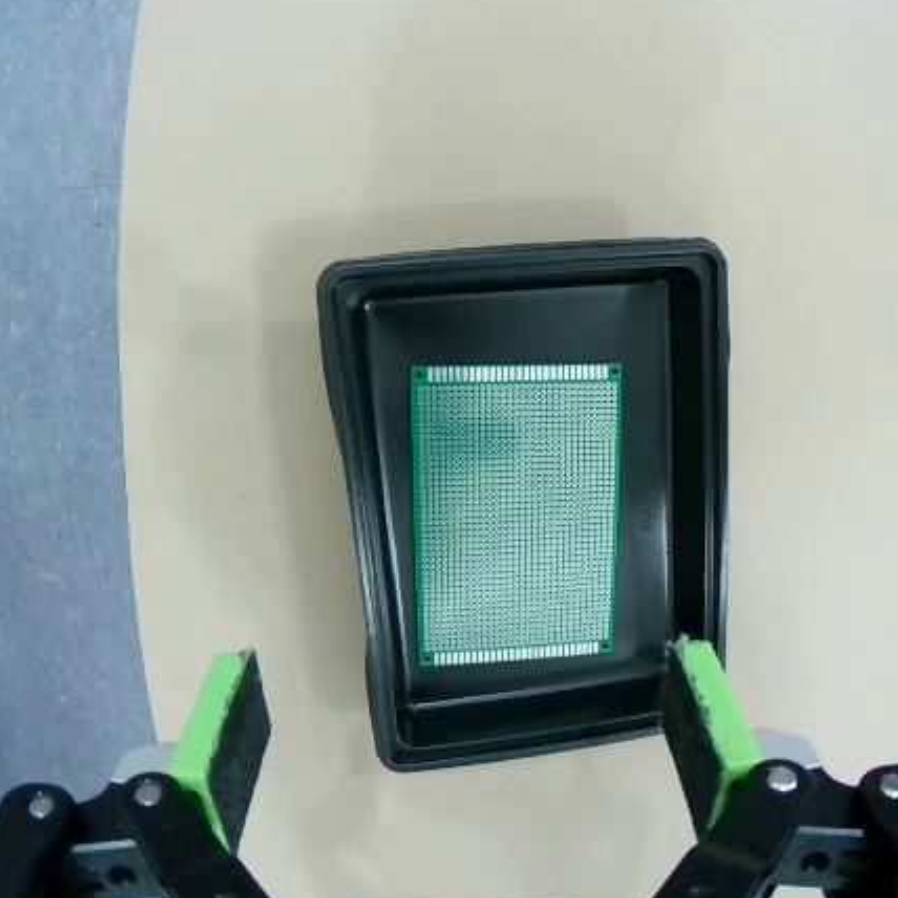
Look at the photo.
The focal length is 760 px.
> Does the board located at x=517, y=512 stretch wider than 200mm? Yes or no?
No
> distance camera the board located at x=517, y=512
28.4cm
